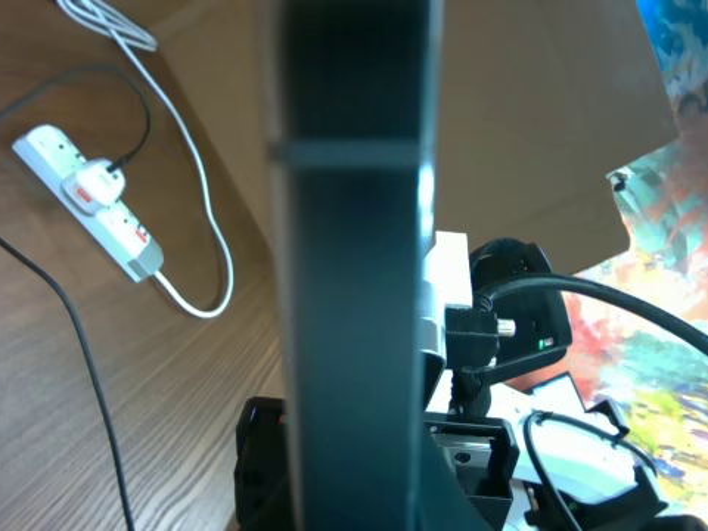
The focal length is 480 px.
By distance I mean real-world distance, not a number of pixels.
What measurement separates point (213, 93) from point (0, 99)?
439mm

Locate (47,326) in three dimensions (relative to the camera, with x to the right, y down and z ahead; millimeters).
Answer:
(-301, 60, 482)

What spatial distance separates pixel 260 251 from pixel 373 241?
91.9cm

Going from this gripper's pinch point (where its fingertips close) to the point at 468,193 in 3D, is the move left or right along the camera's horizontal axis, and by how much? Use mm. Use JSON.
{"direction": "right", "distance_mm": 216}

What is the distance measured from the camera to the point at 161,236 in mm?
697

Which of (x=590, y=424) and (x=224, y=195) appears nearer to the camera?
(x=590, y=424)

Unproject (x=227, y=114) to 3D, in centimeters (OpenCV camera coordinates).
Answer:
(-24.6, -29.6, 94.7)

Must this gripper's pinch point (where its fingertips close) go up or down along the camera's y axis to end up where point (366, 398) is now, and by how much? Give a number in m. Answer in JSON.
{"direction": "up", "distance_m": 0.017}

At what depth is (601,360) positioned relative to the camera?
2.62m

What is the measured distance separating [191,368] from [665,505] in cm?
54.0

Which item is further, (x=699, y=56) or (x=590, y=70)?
(x=699, y=56)

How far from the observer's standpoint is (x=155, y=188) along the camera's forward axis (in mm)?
730

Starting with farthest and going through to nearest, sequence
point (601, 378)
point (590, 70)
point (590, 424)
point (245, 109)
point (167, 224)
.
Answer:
point (601, 378), point (245, 109), point (590, 70), point (167, 224), point (590, 424)

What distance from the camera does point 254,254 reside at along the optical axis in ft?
3.04

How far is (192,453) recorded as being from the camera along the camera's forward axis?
22.93 inches

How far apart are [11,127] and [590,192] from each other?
2.898ft

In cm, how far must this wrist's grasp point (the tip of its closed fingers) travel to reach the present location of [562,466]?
30.4

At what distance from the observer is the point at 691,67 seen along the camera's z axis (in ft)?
6.75

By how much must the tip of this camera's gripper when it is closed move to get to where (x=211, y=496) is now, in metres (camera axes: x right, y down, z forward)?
(-0.022, -0.004, -0.033)

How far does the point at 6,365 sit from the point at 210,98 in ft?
2.16

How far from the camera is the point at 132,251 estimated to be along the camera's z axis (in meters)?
0.60

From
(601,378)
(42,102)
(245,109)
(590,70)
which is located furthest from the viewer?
(601,378)

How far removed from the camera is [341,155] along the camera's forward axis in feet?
0.16

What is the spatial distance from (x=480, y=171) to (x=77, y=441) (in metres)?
0.74

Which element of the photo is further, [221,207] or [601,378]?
[601,378]

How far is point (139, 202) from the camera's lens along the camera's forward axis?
68.4 cm

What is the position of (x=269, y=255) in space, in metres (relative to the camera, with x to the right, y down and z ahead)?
(-0.171, -0.019, 0.982)
